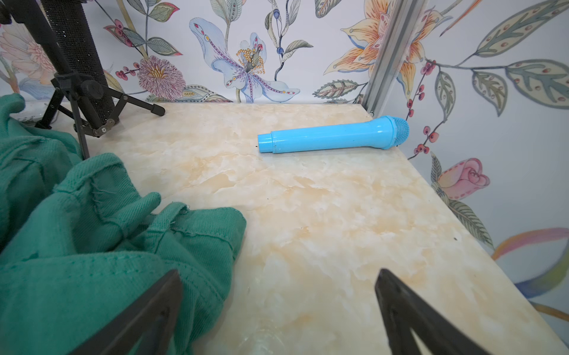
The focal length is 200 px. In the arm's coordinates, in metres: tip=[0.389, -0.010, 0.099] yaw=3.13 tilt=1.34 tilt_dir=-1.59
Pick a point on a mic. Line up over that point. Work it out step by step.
Mic: at (384, 132)
Spot straight below the gripper: (272, 335)
Gap right in the image ≈ 0.157 m
Gap up in the image ≈ 0.224 m
Image right, in the arm's axes = (cos(yaw), sin(yaw)) = (cos(3.13), sin(3.13)) = (-1.000, 0.012)
Image up, in the arm's axes = (-sin(yaw), cos(yaw)) = (-0.012, -1.000)
Move = gap right × image right + gap up × image up = 0.157 × (-1.000, 0.012) + 0.224 × (-0.012, -1.000) = (-0.160, -0.222) m
New position = tip + move = (0.389, -0.010) + (-0.160, -0.222) = (0.229, -0.232) m
Distance to move = √((-0.160)² + (-0.222)²) = 0.274 m
Already lined up (within 0.02 m)? 0.274 ≥ 0.02, so no
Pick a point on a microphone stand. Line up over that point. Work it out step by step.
Microphone stand: at (76, 85)
Spot straight below the gripper: (272, 335)
Gap right in the image ≈ -0.251 m
Gap up in the image ≈ 0.203 m
Image right, in the arm's axes = (cos(yaw), sin(yaw)) = (cos(3.13), sin(3.13)) = (-1.000, 0.012)
Image up, in the arm's axes = (-sin(yaw), cos(yaw)) = (-0.012, -1.000)
Move = gap right × image right + gap up × image up = -0.251 × (-1.000, 0.012) + 0.203 × (-0.012, -1.000) = (0.249, -0.206) m
New position = tip + move = (0.389, -0.010) + (0.249, -0.206) = (0.638, -0.216) m
Distance to move = √(0.249² + (-0.206)²) = 0.323 m
Already lined up (within 0.02 m)? 0.323 ≥ 0.02, so no
